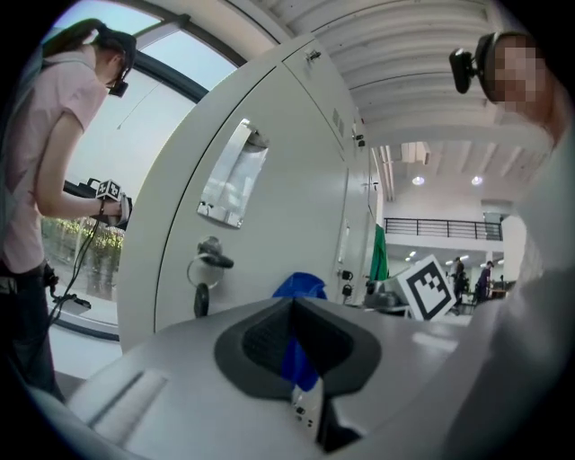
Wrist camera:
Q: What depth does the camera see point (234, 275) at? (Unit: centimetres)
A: Somewhere near 12.2 centimetres.
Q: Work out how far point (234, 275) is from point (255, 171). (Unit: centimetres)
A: 10.8 centimetres or so.
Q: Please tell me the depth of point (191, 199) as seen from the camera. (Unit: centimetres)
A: I'd estimate 9.1 centimetres.
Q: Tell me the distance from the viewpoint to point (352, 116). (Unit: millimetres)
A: About 410 millimetres from the camera.
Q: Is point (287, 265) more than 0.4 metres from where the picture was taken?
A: No.
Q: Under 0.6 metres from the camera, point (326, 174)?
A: Yes.
